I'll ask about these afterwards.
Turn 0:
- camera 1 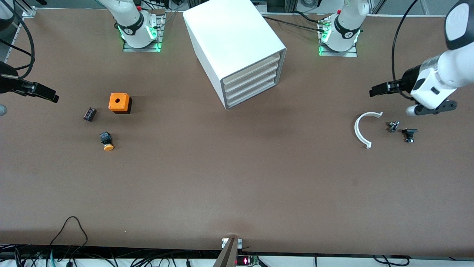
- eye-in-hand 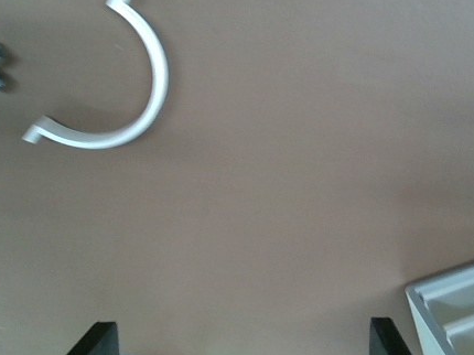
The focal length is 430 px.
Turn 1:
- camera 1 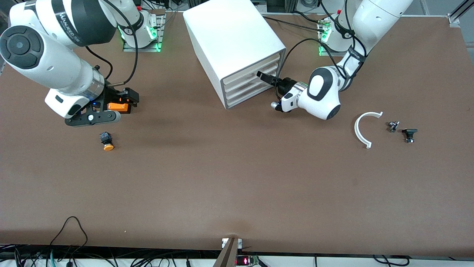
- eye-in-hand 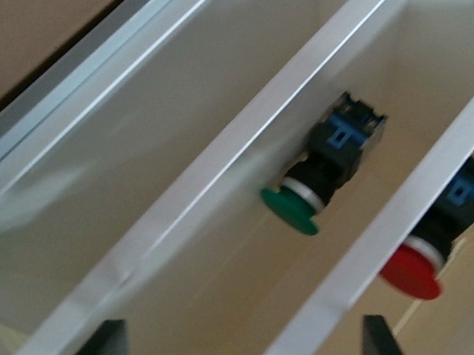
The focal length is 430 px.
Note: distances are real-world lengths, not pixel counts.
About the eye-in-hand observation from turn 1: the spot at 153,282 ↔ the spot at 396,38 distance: 19.0 centimeters
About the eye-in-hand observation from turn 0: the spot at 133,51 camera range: 45.2 centimeters
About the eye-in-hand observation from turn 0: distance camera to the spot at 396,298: 60.1 centimeters
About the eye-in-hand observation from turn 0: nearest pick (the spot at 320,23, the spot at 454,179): the spot at 320,23
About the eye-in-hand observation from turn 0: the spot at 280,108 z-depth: 48.1 centimeters
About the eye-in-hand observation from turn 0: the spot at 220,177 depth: 51.6 centimeters
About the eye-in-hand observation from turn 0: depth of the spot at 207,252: 56.1 centimeters
